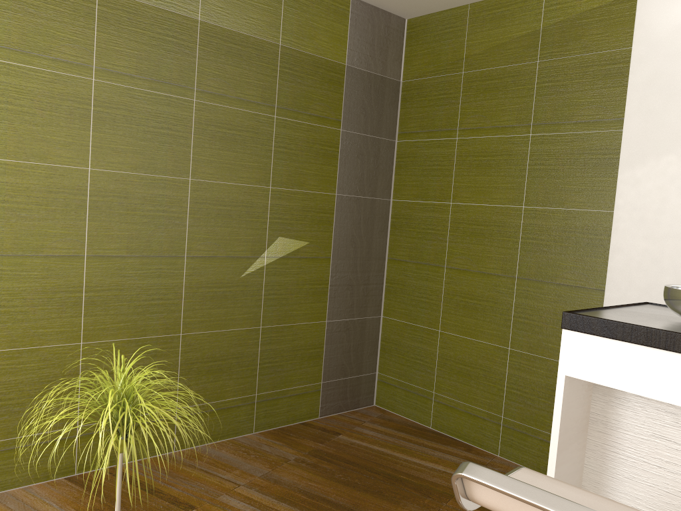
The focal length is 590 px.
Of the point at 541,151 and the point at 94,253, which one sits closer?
the point at 94,253

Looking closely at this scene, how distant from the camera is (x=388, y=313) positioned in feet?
13.8

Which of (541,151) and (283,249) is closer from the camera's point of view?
(541,151)

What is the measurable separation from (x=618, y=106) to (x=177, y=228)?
237 centimetres

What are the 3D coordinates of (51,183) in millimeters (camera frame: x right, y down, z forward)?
(-1315, -325, 2684)

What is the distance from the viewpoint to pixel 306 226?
3700 mm

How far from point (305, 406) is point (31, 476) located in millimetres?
1640

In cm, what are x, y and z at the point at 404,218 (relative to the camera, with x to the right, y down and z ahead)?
(44, -26, 411)

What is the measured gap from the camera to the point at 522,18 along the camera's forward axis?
344cm

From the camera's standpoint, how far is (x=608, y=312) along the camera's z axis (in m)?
1.92

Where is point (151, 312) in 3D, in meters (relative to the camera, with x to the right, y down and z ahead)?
(-0.98, 0.30, 3.07)

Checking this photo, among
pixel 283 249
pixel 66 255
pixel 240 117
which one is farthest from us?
pixel 283 249

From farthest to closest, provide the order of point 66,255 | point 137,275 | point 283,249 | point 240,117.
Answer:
point 283,249
point 240,117
point 137,275
point 66,255

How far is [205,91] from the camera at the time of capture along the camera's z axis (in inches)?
124

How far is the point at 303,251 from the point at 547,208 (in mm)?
1470

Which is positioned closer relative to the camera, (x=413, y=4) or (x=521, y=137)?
(x=521, y=137)

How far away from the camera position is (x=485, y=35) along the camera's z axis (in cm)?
363

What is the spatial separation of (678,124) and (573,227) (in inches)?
27.6

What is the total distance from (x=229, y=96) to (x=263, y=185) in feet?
1.75

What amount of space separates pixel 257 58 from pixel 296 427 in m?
2.26

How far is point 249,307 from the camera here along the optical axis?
3481 millimetres

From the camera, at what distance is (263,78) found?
11.1 ft

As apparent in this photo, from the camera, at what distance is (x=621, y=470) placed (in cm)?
190
